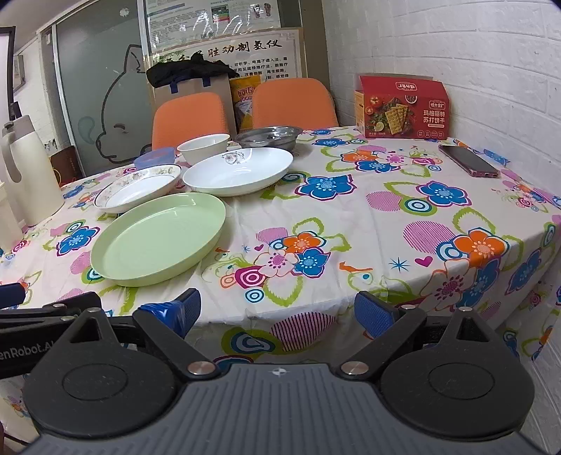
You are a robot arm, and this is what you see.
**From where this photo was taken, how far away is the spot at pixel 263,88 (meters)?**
1.030 m

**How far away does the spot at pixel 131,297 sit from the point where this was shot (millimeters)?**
221 mm

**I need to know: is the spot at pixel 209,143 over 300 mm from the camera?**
yes

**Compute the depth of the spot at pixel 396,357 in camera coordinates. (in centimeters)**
6.3 cm

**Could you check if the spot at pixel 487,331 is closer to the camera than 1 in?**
no

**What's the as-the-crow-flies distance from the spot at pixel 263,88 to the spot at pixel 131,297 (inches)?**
41.8 in

